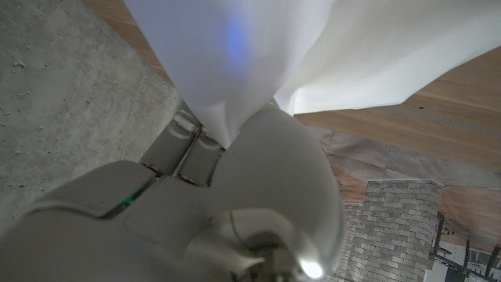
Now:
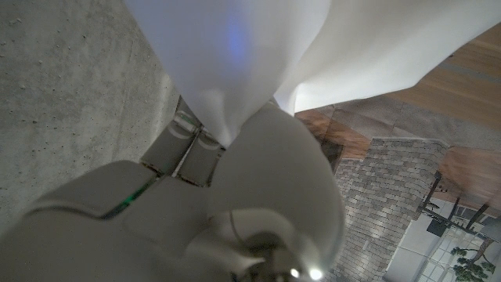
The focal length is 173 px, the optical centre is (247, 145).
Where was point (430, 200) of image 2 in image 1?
[440, 245]
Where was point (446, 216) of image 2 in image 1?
[461, 263]
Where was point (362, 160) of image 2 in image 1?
[361, 205]
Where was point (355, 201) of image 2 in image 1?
[361, 251]
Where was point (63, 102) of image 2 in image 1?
[56, 163]
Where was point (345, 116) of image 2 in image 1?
[338, 160]
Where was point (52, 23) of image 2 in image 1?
[60, 92]
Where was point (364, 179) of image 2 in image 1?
[367, 225]
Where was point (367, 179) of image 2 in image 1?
[370, 225]
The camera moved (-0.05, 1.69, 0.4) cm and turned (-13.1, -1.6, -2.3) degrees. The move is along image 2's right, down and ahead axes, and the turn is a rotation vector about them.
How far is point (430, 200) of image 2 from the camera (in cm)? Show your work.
In image 1: (440, 245)
Lens distortion: small, but non-square pixels can throw off triangulation
Estimated depth ≈ 67.0 cm
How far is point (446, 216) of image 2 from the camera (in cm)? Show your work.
In image 1: (461, 263)
Lens distortion: small, but non-square pixels can throw off triangulation
Estimated depth ≈ 67.7 cm
